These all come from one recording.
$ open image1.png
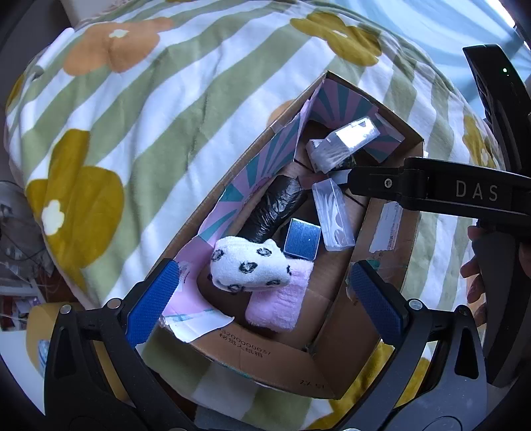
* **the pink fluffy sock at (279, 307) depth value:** 20 cm
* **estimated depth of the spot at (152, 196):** 24 cm
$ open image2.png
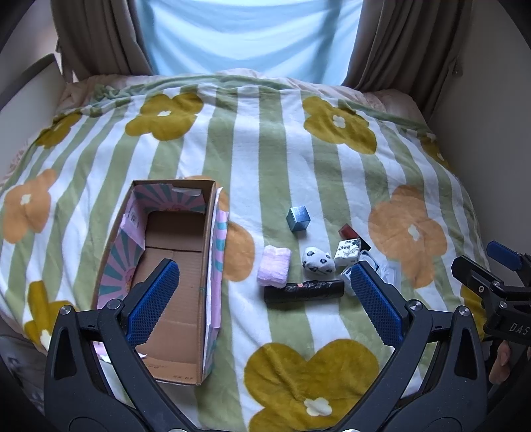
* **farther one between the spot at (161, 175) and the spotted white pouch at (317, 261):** the spot at (161, 175)
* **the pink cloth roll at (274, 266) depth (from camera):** 35 cm
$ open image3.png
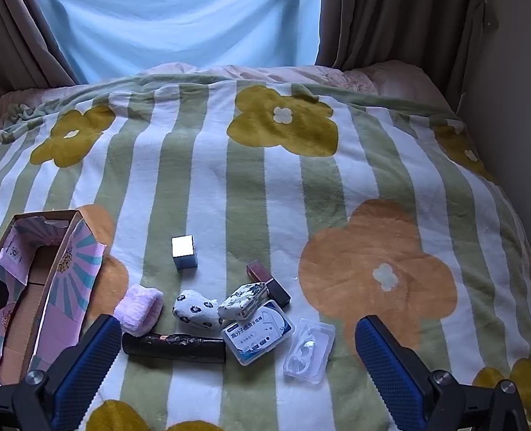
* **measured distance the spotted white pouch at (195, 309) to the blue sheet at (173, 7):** 98 cm
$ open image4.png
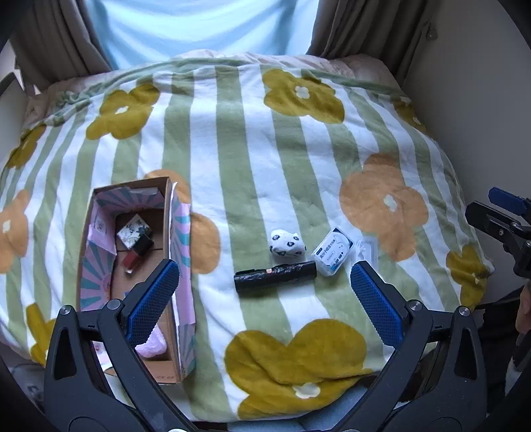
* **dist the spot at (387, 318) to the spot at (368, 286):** 2 cm
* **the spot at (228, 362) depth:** 27 cm
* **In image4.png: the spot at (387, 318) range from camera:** 7 cm
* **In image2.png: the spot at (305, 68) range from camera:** 77 cm
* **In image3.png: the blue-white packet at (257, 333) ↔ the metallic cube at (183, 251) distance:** 16 cm
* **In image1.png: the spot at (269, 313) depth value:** 20 cm
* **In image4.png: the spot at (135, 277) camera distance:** 30 cm
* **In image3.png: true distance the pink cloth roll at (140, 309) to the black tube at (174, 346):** 7 cm
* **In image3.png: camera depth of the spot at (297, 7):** 76 cm
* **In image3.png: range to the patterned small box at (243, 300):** 33 cm
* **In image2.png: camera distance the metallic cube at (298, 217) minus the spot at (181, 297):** 9 cm
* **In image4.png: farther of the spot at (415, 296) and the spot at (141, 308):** the spot at (415, 296)
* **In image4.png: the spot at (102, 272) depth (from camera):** 25 cm
